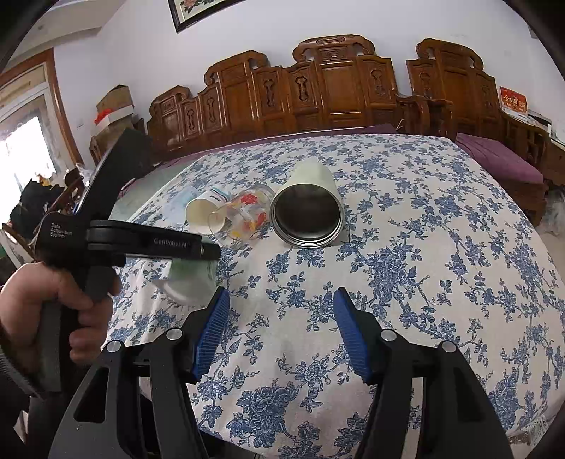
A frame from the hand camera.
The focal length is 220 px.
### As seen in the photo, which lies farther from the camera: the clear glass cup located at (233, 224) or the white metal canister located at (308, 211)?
the clear glass cup

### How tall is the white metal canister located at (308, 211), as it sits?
roughly 90 millimeters

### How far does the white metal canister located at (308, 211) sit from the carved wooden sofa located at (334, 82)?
roughly 1230 millimeters

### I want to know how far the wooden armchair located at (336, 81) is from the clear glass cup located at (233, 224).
roughly 1247 millimeters

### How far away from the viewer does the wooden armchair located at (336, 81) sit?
roughly 1051 millimeters

